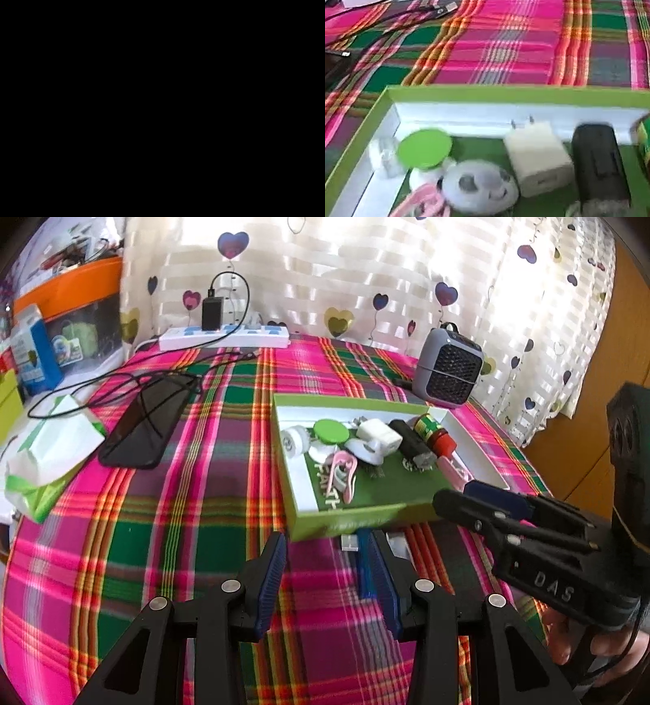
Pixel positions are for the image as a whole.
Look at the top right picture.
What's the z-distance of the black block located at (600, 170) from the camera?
191 mm
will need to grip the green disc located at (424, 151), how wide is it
33 mm
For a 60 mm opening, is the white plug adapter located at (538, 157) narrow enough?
Yep
